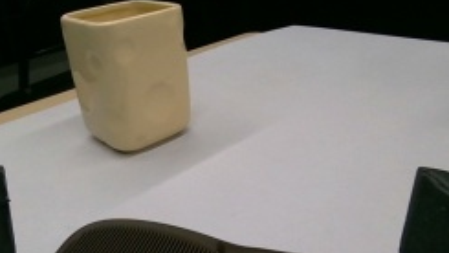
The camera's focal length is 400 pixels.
breadth of the cup @ column 123, row 41 = 9.9 centimeters
the cup @ column 123, row 41 depth value = 29.3 centimeters
